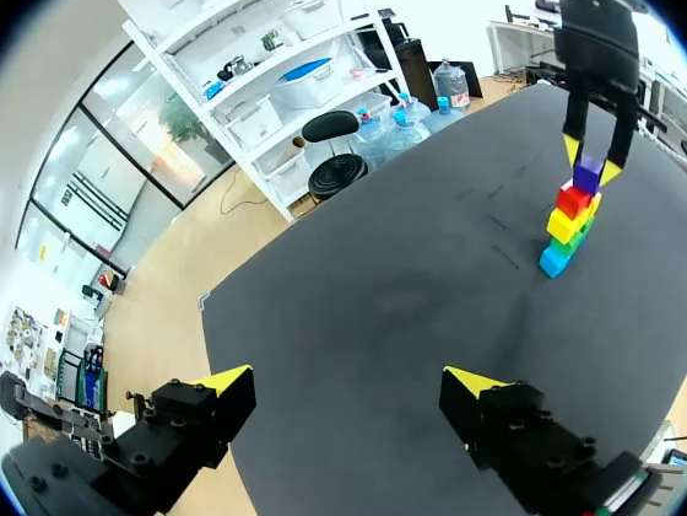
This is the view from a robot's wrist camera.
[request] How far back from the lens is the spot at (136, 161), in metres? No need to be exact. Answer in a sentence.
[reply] The spot at (136, 161) has a depth from the camera of 2.14 m.
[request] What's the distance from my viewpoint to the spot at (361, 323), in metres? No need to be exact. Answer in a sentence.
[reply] The estimated depth of the spot at (361, 323) from the camera is 0.34 m.
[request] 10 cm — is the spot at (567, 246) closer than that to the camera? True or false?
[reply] false
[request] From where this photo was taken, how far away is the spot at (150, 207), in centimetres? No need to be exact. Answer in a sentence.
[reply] Relative to the camera, the spot at (150, 207) sits at a depth of 261 cm.
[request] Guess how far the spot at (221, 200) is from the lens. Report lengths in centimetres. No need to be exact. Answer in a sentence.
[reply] Along the camera's viewing axis, the spot at (221, 200) is 246 cm out.
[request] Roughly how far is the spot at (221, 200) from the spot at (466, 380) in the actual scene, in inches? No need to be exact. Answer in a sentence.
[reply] Taking depth into account, the spot at (221, 200) and the spot at (466, 380) are 110 in apart.
